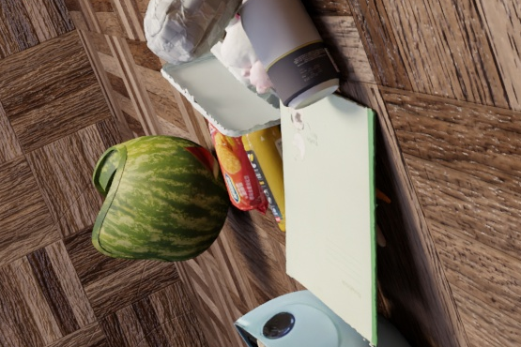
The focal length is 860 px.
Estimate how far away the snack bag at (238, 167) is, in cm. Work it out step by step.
Opposite edges: (208, 122), (246, 211)
Physical size ≈ 13.6 cm
Size in pixels = √((246 - 208)² + (211 - 122)²) = 97 px
Depth = focal length · physical size / size in pixels = 860 · 13.6 / 97 = 120.6 cm
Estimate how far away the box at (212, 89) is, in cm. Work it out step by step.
Opposite edges: (161, 69), (279, 122)
Physical size ≈ 16.0 cm
Size in pixels = √((279 - 161)² + (122 - 69)²) = 129 px
Depth = focal length · physical size / size in pixels = 860 · 16.0 / 129 = 106.7 cm
